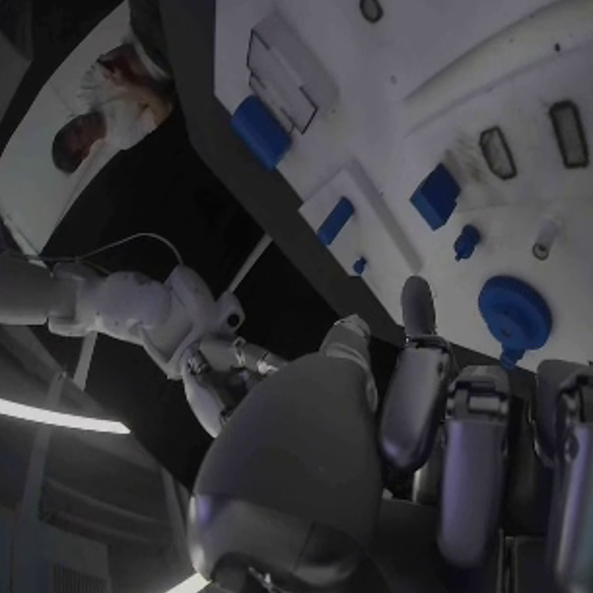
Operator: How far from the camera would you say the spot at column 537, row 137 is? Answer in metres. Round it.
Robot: 0.07
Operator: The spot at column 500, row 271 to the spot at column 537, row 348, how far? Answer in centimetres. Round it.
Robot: 6
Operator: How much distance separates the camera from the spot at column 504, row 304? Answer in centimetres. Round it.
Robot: 15
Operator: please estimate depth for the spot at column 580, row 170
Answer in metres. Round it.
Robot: 0.06
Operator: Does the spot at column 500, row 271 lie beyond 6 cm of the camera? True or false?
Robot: true
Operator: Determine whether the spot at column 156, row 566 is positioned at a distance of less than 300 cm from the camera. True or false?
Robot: true
